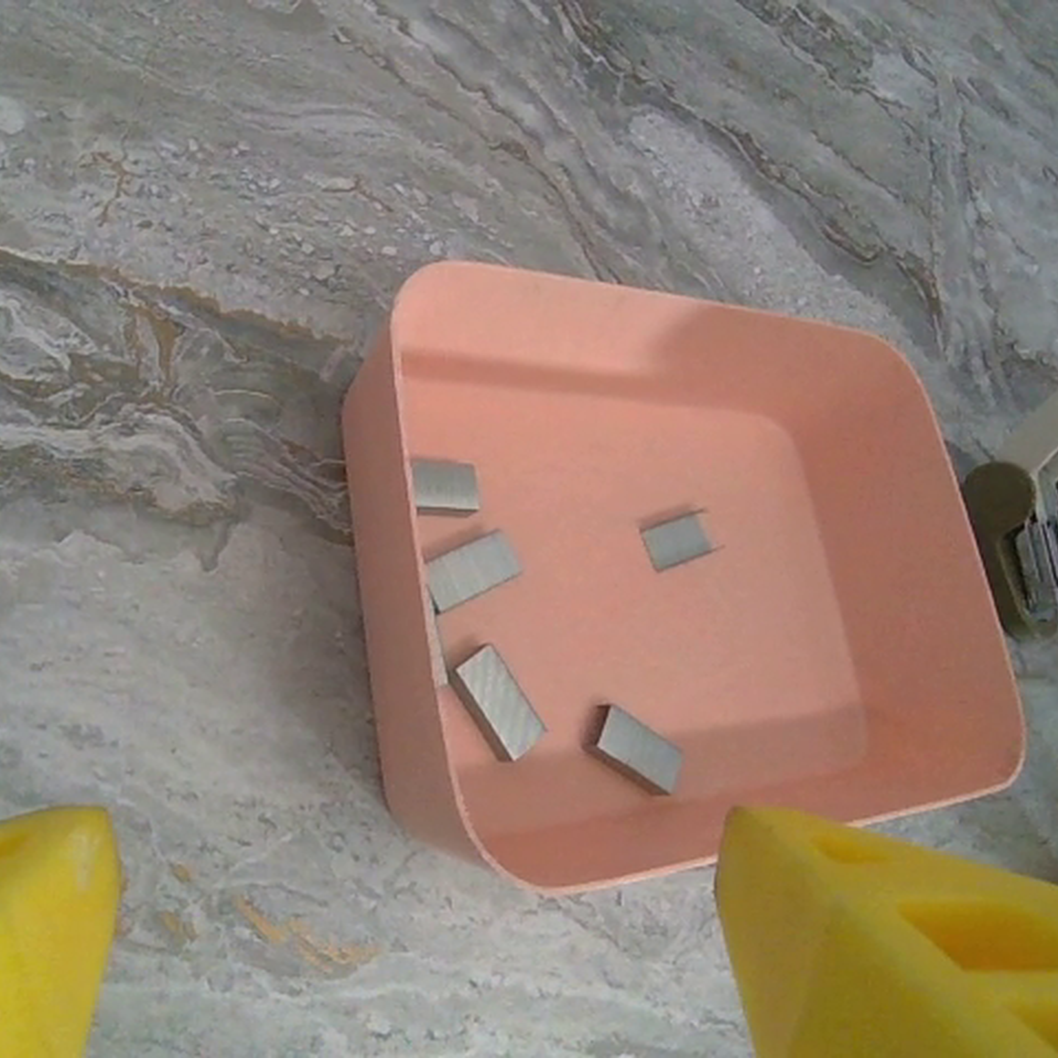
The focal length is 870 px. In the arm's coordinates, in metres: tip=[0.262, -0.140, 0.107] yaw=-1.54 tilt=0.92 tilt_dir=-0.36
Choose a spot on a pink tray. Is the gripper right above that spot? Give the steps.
Pink tray: pixel (748, 444)
Going straight down, the gripper lands at: (207, 862)
Offset right in the picture: about 0.164 m
Offset up in the picture: about 0.127 m
Picture right, in the arm's axes = (cos(yaw), sin(yaw)) = (cos(-1.54), sin(-1.54)) = (0.031, -1.000)
Picture up, in the arm's axes = (-sin(yaw), cos(yaw)) = (1.000, 0.031)
Move = offset right * picture right + offset up * picture up = 0.164 * (0.031, -1.000) + 0.127 * (1.000, 0.031) = (0.132, -0.160) m
Goal = tip + move = (0.262, -0.140) + (0.132, -0.160) = (0.394, -0.300) m
Distance to move = sqrt(0.132^2 + (-0.160)^2) = 0.207 m
Lined up (within 0.02 m)? 0.207 >= 0.02, so no
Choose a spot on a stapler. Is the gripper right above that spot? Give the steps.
Stapler: pixel (1026, 538)
Going straight down, the gripper lands at: (207, 862)
Offset right in the picture: about 0.287 m
Offset up in the picture: about 0.111 m
Picture right, in the arm's axes = (cos(yaw), sin(yaw)) = (cos(-1.54), sin(-1.54)) = (0.031, -1.000)
Picture up, in the arm's axes = (-sin(yaw), cos(yaw)) = (1.000, 0.031)
Move = offset right * picture right + offset up * picture up = 0.287 * (0.031, -1.000) + 0.111 * (1.000, 0.031) = (0.120, -0.284) m
Goal = tip + move = (0.262, -0.140) + (0.120, -0.284) = (0.382, -0.424) m
Distance to move = sqrt(0.120^2 + (-0.284)^2) = 0.308 m
Lined up (within 0.02 m)? 0.308 >= 0.02, so no
